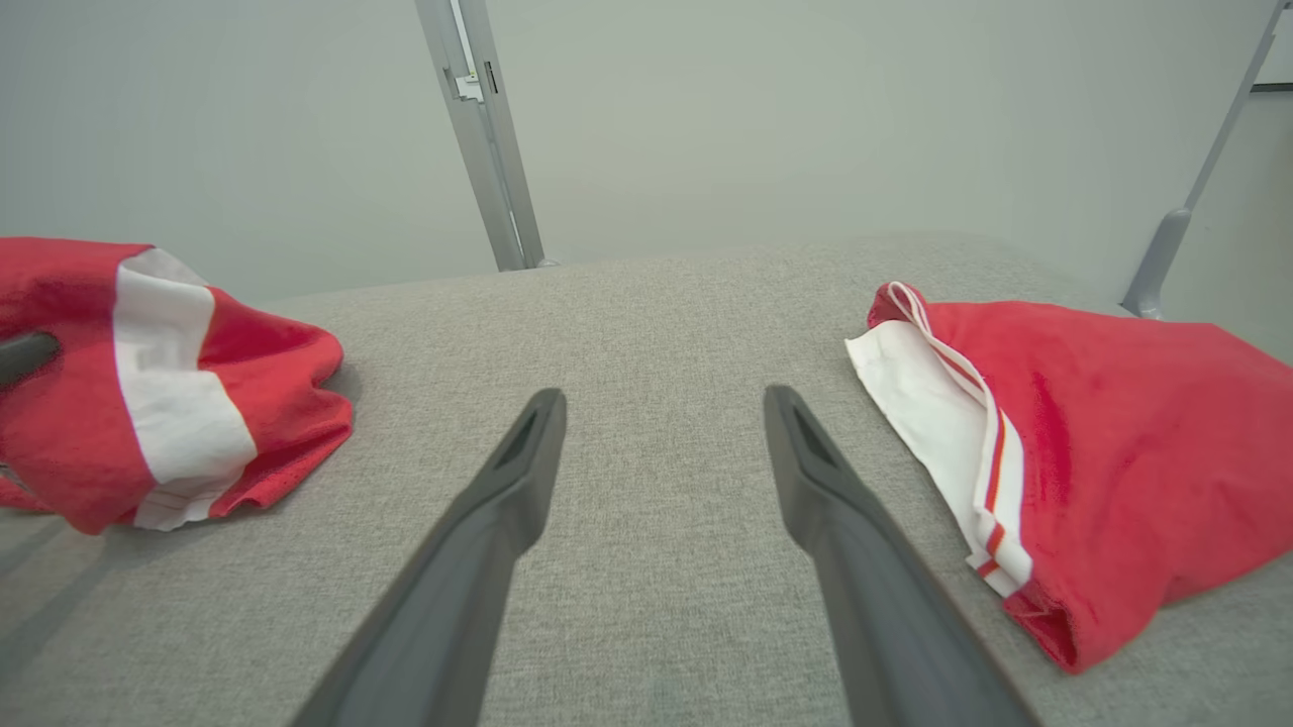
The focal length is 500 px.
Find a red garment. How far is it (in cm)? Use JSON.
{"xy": [173, 425], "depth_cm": 20.0}
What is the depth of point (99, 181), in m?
0.650
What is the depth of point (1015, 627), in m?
0.161
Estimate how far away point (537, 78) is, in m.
0.611
